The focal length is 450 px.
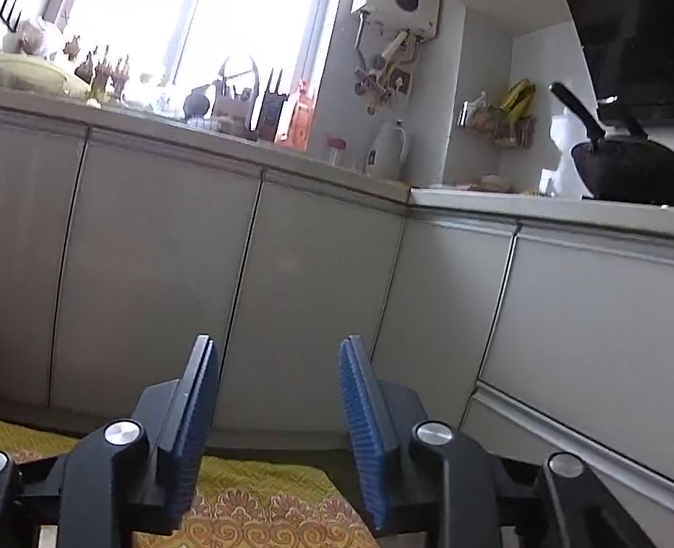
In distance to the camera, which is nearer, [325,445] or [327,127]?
[325,445]

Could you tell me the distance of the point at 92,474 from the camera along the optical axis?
64 mm

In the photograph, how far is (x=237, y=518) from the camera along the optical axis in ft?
1.40

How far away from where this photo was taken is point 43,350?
82.4 cm

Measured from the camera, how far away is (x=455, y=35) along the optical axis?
4.794 ft

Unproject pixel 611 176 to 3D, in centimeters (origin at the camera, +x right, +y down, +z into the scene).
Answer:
(59.3, -19.2, 80.7)

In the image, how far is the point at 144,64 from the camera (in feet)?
4.52

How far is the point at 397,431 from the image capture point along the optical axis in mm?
91

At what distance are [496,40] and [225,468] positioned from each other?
1703mm

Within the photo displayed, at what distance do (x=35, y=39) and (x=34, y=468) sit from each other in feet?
5.13

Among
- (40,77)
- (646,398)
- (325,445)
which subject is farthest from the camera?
(325,445)

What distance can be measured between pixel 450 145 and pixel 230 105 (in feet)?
2.53

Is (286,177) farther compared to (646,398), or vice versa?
(286,177)

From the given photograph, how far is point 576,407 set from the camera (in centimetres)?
64.2

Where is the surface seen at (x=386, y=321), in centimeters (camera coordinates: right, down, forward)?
(13.2, 12.7, 117.7)

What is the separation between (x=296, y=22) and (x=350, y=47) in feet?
0.85

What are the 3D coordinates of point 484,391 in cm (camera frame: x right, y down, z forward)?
(29.5, 23.5, 83.3)

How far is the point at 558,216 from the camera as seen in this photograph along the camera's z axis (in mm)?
715

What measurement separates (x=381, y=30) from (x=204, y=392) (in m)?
1.77

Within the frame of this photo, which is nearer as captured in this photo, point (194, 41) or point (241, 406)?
point (241, 406)

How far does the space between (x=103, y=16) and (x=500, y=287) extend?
62.31 inches

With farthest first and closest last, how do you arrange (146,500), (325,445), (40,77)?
(325,445), (40,77), (146,500)

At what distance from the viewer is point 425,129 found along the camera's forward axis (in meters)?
1.57
